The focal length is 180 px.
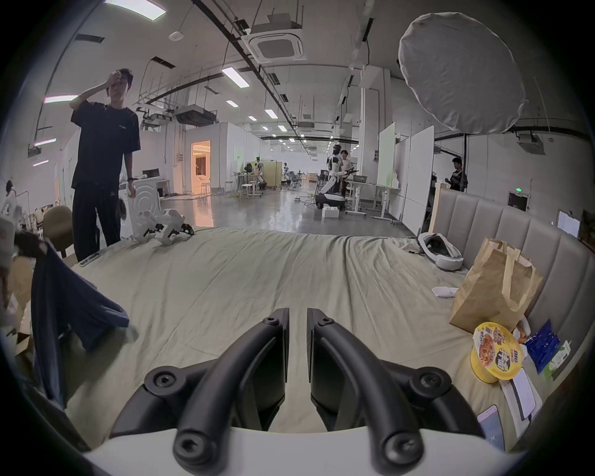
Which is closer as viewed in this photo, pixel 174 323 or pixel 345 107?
pixel 174 323

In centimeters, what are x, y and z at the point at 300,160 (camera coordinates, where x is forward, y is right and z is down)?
(666.9, 12.7, -316.4)

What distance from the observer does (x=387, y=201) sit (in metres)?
4.039

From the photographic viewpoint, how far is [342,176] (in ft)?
12.600

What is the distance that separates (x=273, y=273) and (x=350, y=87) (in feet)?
24.118

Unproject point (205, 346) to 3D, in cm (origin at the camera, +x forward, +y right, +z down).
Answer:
(29.3, -19.4, 22.7)

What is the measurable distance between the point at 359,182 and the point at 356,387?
4224mm

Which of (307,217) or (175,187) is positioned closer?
(307,217)

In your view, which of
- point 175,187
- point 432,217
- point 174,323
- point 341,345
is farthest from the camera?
point 175,187

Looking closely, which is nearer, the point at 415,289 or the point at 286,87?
the point at 415,289

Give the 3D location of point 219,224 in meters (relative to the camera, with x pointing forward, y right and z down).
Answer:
(3.044, -1.443, -0.260)

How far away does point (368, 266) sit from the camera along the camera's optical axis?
2.145 ft

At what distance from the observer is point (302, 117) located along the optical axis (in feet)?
21.541

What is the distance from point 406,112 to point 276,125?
5.388 meters

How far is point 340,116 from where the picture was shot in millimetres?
6051

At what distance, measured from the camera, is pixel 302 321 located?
39.4 cm

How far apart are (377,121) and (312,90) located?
2.887m

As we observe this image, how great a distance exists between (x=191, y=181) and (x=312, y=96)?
6090 millimetres

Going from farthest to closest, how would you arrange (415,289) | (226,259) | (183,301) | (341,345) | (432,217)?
(432,217) > (226,259) > (415,289) > (183,301) > (341,345)

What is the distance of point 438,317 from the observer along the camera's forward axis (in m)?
0.368

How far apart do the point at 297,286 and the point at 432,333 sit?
1.353 ft

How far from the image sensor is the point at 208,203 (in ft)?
15.746

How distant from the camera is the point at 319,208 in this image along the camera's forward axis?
13.654ft
